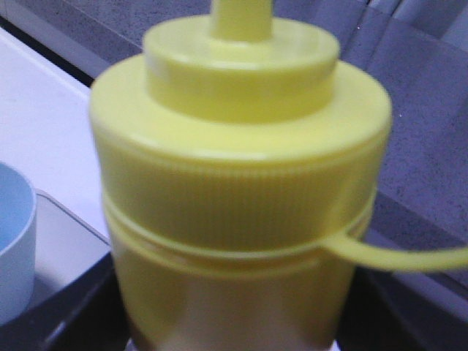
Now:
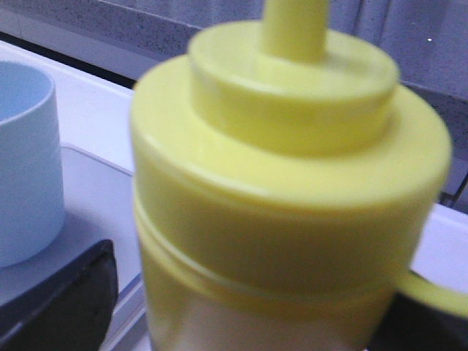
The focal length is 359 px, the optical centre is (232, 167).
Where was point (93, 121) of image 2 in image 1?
[70, 143]
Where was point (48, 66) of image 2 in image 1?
[31, 63]
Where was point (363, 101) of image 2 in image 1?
moved
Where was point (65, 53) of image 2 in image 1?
[50, 50]
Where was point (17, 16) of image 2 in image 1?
[5, 0]
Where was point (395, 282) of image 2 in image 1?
on the gripper
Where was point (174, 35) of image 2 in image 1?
hidden
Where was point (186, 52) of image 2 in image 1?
hidden
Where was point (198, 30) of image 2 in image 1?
hidden
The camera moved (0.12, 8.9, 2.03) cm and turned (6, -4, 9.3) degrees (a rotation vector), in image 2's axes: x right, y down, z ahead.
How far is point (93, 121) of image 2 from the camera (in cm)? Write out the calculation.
Same point in image 1: (70, 143)
Lens distortion: small
Without the rotation = (70, 143) rotated by (-6, 4, -9.3) degrees = (100, 204)
Disparity in y = 204 - 121 = 83 px
Pixels from centre = 204 - 167 = 37 px
Depth = (focal length · move down - pixels from centre · move ahead) / disparity = (359 · 8.9 - 37 · 2.03) / 83 = (3195.1 - 75.11) / 83 = 3119.99 / 83 = 37.6 cm
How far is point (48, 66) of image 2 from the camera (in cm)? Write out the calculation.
Same point in image 1: (31, 63)
Lens distortion: small
Without the rotation = (31, 63) rotated by (-6, 4, -9.3) degrees = (56, 135)
Disparity in y = 135 - 66 = 69 px
Pixels from centre = 135 - 167 = -32 px
Depth = (focal length · move down - pixels from centre · move ahead) / disparity = (359 · 8.9 - (-32) · 2.03) / 69 = (3195.1 - (-64.96)) / 69 = 3260.06 / 69 = 47.2 cm
